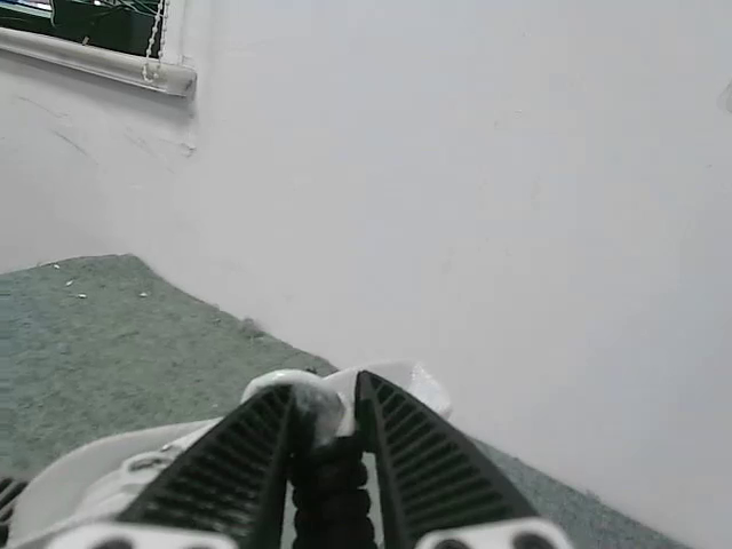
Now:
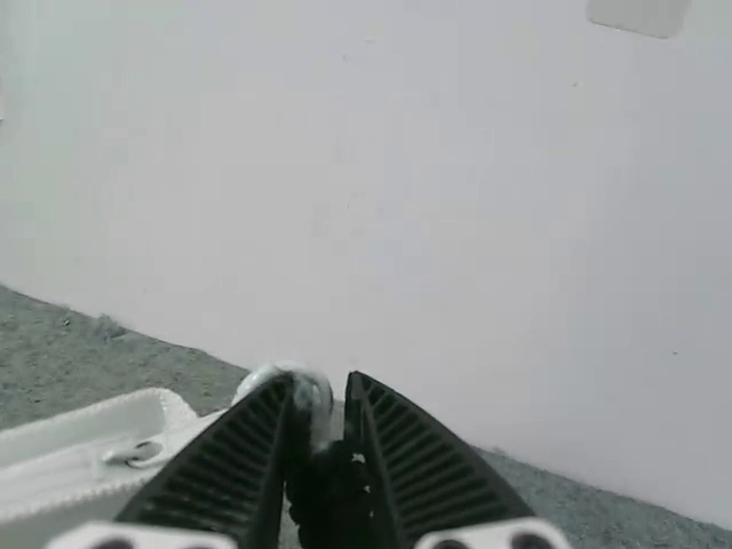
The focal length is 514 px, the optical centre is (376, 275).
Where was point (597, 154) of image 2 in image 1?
out of view
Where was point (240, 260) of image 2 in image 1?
[373, 286]
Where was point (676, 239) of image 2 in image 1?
out of view
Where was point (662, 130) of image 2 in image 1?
out of view
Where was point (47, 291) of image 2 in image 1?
[203, 291]
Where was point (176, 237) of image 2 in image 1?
[322, 260]
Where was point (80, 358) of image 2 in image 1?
[228, 351]
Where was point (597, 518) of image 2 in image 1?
out of view
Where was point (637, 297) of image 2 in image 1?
out of view
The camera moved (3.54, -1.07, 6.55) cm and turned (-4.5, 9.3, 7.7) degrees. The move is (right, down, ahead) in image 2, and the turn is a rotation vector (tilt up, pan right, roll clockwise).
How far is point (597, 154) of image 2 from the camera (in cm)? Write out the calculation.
Same point in image 1: out of view, so can't triangulate
Depth by eye ≈ 35.0 cm
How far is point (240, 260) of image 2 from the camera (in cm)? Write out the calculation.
Same point in image 1: (373, 286)
Lens distortion: small
Corrected for the turn = (373, 286) rotated by (4.5, -9.3, -7.7) degrees = (288, 251)
Disparity in x = 288 − 240 = 48 px
Pixels from centre = 288 − 376 = -88 px
Depth = (focal length × move right − pixels from centre × move ahead) / disparity = (514 × 3.54 − (-88) × 6.55) / 48 = (1819.56 − (-576.4)) / 48 = 2395.96 / 48 = 49.9 cm
